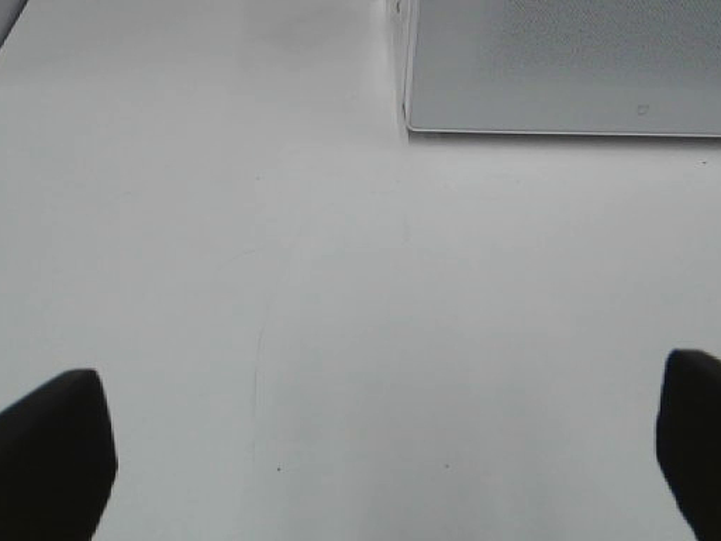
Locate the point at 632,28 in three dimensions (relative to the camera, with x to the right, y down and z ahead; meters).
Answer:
(0.183, -0.162, 0.459)

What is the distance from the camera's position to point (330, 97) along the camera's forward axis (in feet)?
1.862

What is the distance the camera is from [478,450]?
1.252 feet

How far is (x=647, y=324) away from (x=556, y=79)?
7.25 inches

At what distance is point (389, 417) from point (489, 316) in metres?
0.095

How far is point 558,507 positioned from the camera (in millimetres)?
363

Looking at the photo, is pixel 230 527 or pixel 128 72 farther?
pixel 128 72

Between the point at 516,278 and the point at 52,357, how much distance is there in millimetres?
287

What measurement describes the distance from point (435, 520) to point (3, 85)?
0.476m

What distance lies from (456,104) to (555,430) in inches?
9.61

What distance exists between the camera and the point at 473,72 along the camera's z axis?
19.02 inches

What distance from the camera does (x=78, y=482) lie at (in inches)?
4.39

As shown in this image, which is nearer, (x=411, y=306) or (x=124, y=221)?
(x=411, y=306)

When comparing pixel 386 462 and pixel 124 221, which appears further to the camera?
pixel 124 221

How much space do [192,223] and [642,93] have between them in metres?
0.336

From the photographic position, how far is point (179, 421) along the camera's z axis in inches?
15.40

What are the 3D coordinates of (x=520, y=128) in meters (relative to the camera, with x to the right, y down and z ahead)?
(0.122, -0.108, 0.525)

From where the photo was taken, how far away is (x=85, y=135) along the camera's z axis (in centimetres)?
53.5

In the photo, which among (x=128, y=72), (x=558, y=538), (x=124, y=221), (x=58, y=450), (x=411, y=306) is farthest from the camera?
(x=128, y=72)

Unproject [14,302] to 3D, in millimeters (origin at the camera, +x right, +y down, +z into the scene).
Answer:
(-212, 19, 440)

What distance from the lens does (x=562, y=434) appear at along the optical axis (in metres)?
0.388

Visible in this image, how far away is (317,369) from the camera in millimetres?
412

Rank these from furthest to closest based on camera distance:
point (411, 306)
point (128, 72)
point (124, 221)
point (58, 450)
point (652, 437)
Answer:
1. point (128, 72)
2. point (124, 221)
3. point (411, 306)
4. point (652, 437)
5. point (58, 450)
